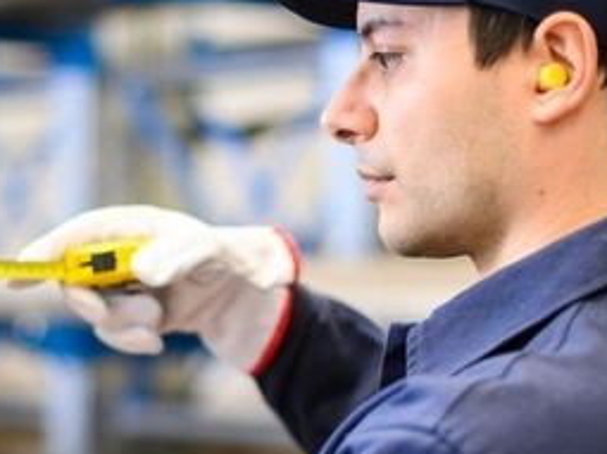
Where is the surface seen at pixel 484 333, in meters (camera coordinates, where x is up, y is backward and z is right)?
(-0.07, -1.15, 0.12)

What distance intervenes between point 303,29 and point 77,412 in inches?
50.0

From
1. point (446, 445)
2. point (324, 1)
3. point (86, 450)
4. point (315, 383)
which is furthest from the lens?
point (86, 450)

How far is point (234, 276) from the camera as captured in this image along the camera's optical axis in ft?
5.60

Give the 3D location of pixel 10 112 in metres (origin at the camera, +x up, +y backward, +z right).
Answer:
(0.40, -6.09, -1.03)

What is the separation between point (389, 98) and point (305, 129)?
9.64ft

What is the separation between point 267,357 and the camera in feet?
5.61

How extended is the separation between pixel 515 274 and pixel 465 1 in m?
0.18

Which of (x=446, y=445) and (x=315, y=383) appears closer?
(x=446, y=445)

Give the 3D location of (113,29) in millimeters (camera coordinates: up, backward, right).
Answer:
(416, -3663, -402)

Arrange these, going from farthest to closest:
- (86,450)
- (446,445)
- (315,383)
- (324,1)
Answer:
1. (86,450)
2. (315,383)
3. (324,1)
4. (446,445)

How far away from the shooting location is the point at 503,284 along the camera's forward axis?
1150 millimetres

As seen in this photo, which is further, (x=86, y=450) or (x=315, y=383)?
(x=86, y=450)

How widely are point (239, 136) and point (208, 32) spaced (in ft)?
6.20

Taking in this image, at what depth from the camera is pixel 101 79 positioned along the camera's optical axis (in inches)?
139

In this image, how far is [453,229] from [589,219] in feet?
0.30

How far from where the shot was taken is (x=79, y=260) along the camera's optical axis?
1.58 m

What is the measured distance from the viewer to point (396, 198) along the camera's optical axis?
3.91 ft

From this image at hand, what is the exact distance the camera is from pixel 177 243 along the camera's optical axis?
1612mm

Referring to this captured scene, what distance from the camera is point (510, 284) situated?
1.15m

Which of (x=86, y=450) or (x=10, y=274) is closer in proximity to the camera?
(x=10, y=274)

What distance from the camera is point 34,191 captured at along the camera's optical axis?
523 centimetres

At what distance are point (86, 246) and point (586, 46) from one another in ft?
2.11
